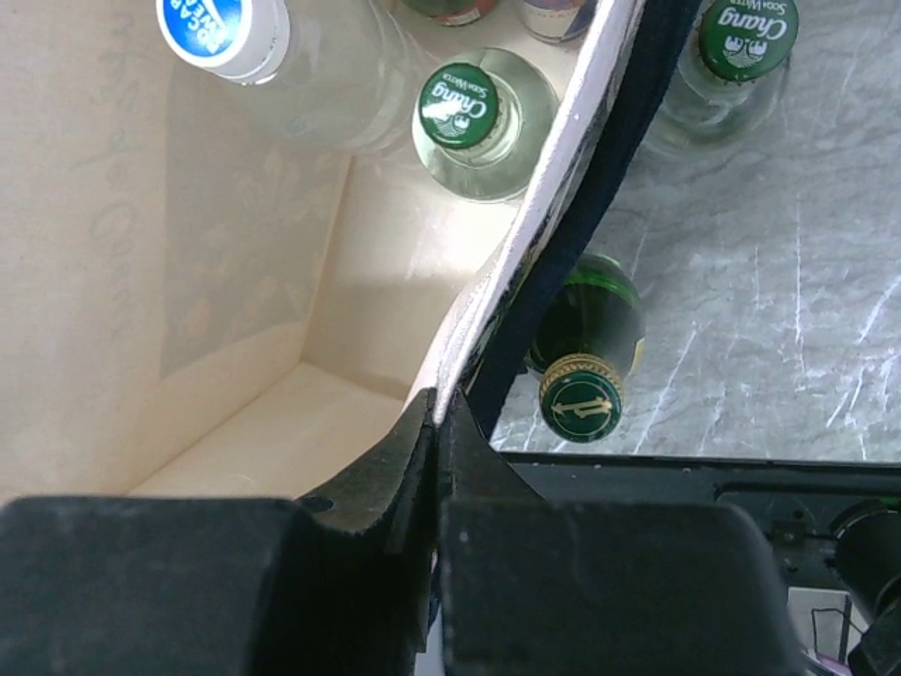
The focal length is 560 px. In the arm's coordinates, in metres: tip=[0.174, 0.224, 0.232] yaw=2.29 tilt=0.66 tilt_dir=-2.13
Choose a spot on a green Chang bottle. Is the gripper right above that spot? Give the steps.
Green Chang bottle: at (483, 116)
Going straight down, the gripper lands at: (532, 282)
Gap right in the image ~ 0.000 m
Gap up in the image ~ 0.079 m
Image right, in the arm's axes = (cos(yaw), sin(yaw)) = (cos(2.29), sin(2.29)) = (-0.659, 0.752)
Image up, in the arm's axes = (-sin(yaw), cos(yaw)) = (-0.752, -0.659)
Move = gap right * image right + gap up * image up = 0.000 * (-0.659, 0.752) + 0.079 * (-0.752, -0.659) = (-0.059, -0.052) m
Target = tip + move = (0.174, 0.224) + (-0.059, -0.052) = (0.115, 0.172) m
Length of the move = sqrt((-0.059)**2 + (-0.052)**2) = 0.079 m
Lined up (within 0.02 m)? 0.079 >= 0.02, so no
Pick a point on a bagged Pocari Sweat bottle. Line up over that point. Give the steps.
Bagged Pocari Sweat bottle: at (330, 73)
Going straight down, the gripper lands at: (532, 282)
Gap right in the image ~ -0.053 m
Gap up in the image ~ 0.096 m
Image right, in the arm's axes = (cos(yaw), sin(yaw)) = (cos(2.29), sin(2.29)) = (-0.659, 0.752)
Image up, in the arm's axes = (-sin(yaw), cos(yaw)) = (-0.752, -0.659)
Move = gap right * image right + gap up * image up = -0.053 * (-0.659, 0.752) + 0.096 * (-0.752, -0.659) = (-0.037, -0.103) m
Target = tip + move = (0.174, 0.224) + (-0.037, -0.103) = (0.137, 0.121) m
Length of the move = sqrt((-0.037)**2 + (-0.103)**2) = 0.109 m
Lined up to begin with (within 0.02 m)? 0.109 >= 0.02, so no
